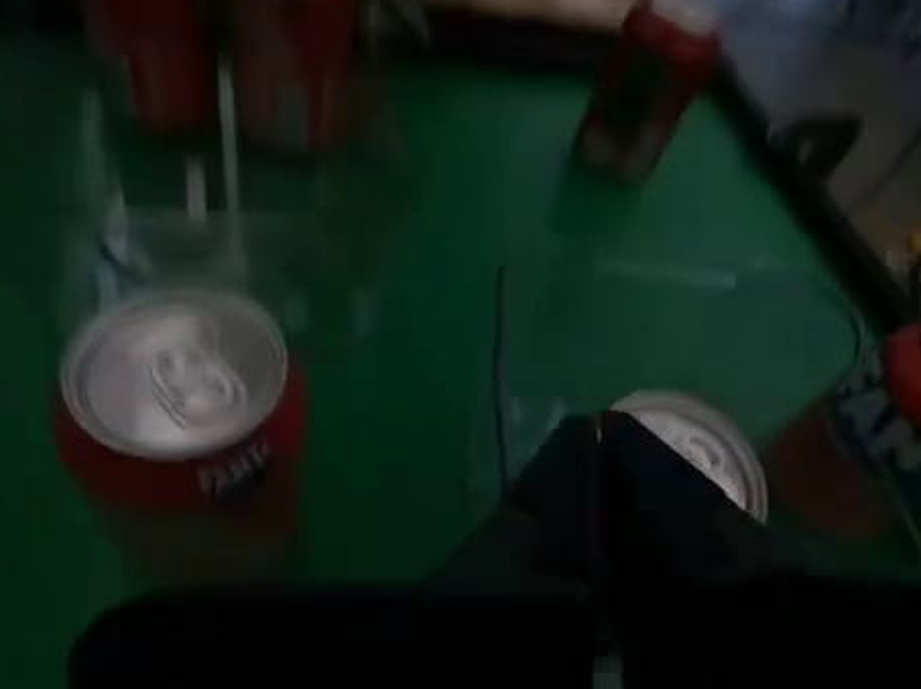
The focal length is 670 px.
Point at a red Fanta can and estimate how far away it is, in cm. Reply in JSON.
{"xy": [661, 66], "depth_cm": 42.4}
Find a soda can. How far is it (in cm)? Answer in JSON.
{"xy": [181, 397], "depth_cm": 17.3}
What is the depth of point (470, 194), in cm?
44.4
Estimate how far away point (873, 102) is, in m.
3.003
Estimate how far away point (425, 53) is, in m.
0.527
